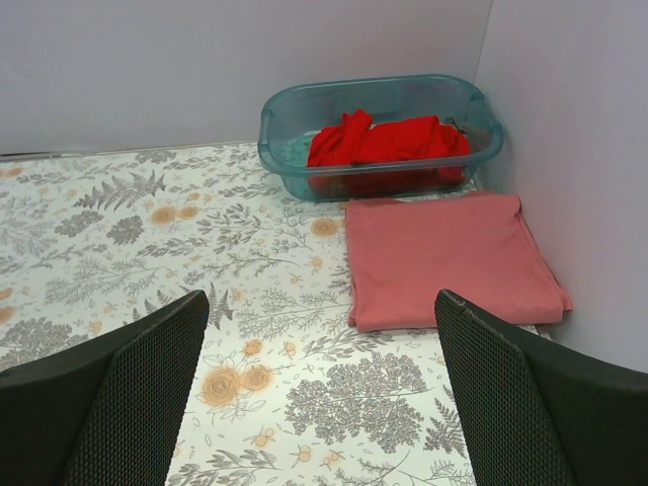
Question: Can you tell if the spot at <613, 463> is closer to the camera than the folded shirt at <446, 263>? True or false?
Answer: true

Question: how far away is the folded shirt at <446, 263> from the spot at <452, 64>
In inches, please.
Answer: 15.7in

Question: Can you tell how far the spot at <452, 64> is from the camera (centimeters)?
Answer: 69.4cm

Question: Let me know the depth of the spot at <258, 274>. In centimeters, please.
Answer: 54.6cm

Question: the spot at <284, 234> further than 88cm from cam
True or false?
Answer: false

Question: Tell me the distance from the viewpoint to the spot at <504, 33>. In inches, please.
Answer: 23.0in

